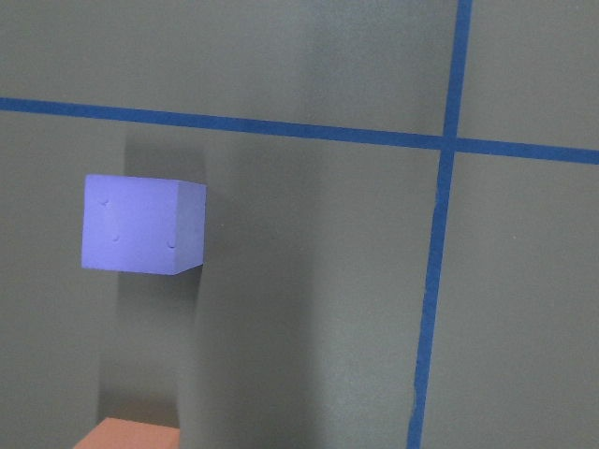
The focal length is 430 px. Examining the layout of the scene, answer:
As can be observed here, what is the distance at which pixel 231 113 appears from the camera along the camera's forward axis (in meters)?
0.324

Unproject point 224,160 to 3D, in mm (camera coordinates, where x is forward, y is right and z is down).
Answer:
(326, -57, -47)

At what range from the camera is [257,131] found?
12.68 inches

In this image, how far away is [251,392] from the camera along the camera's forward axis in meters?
0.331

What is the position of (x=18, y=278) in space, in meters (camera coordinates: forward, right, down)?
(0.349, -0.228, 0.045)

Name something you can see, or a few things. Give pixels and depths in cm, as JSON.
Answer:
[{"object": "purple block", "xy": [143, 225], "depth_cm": 26.8}]

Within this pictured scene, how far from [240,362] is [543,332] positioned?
222 millimetres

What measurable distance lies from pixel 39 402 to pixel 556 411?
0.398 meters

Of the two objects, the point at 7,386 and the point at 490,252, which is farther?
the point at 7,386

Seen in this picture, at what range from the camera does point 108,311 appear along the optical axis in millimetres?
341

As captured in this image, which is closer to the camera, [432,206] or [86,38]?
[432,206]

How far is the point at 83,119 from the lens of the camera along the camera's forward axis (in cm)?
33.8

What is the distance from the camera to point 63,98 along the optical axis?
1.111 ft

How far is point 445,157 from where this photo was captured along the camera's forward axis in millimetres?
308

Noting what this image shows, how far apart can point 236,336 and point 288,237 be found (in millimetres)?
87

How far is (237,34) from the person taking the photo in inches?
12.65

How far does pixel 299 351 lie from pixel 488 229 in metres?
0.164
